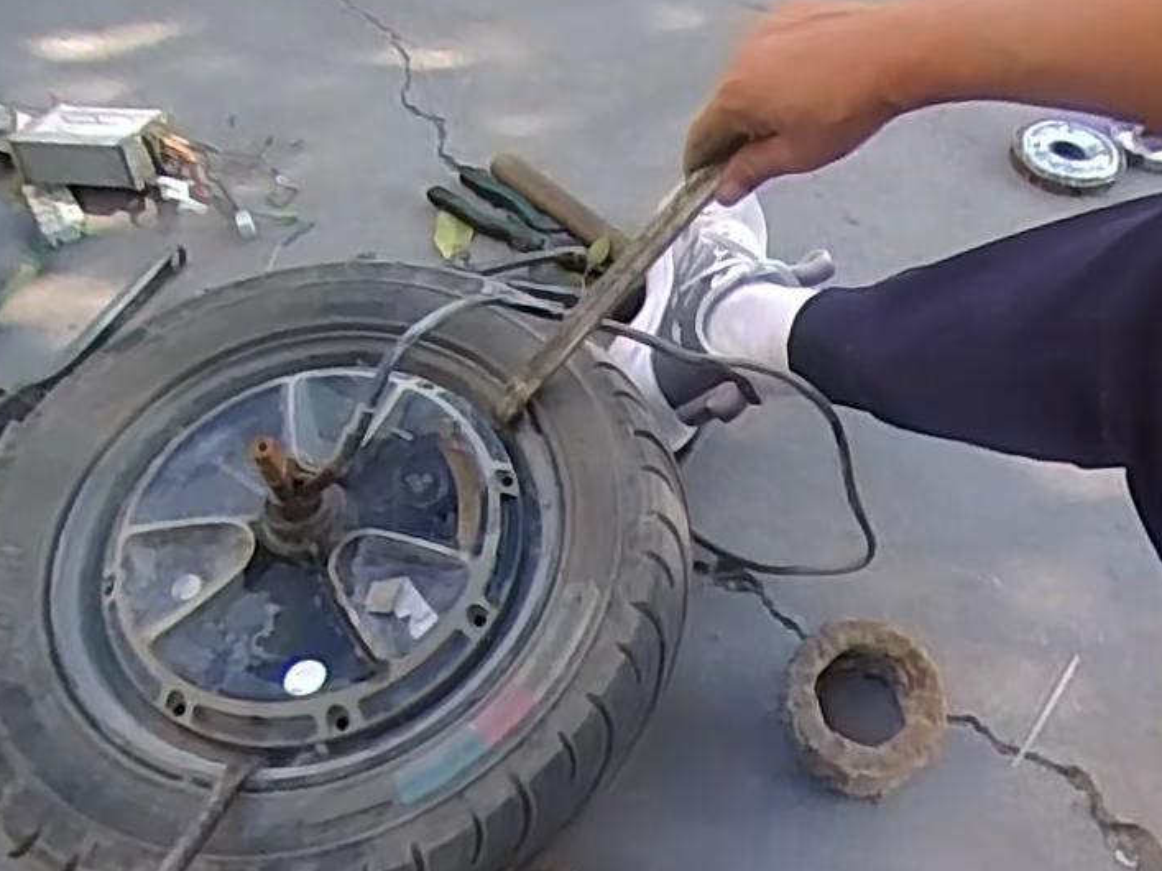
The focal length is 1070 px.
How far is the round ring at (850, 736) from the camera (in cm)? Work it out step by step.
Opposite edges: (865, 622), (865, 800)
Real size: about 11.3 cm
Size in pixels = 800 - 622 = 178 px
Depth = focal length * real size / size in pixels = 1070 * 11.3 / 178 = 67.9 cm
